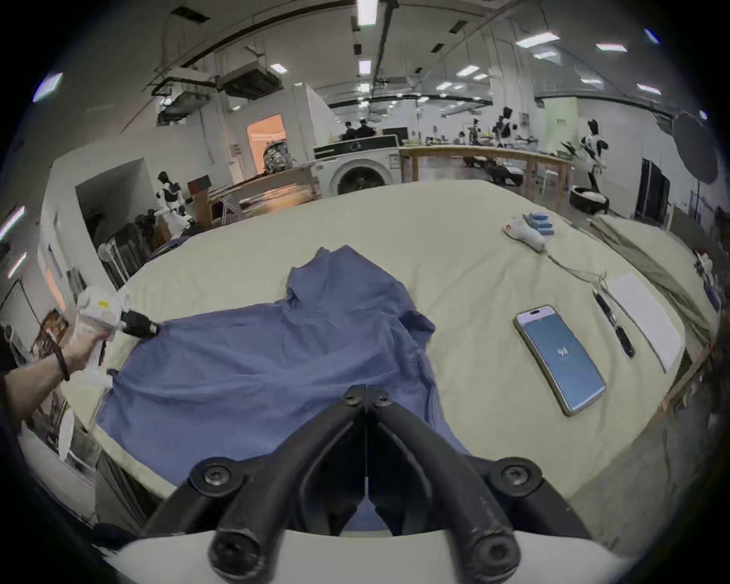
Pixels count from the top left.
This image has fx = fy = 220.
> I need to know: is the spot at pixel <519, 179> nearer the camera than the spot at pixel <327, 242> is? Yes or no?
no
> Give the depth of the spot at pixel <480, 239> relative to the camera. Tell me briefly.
It's 0.427 metres away.
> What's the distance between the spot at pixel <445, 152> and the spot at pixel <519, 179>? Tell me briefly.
3.091 metres
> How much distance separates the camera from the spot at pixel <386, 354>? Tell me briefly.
The spot at pixel <386, 354> sits about 0.231 metres away.
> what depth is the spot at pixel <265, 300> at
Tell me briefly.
Close to 0.380 metres.
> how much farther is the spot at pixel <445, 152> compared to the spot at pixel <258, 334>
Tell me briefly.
The spot at pixel <445, 152> sits 0.961 metres further back.
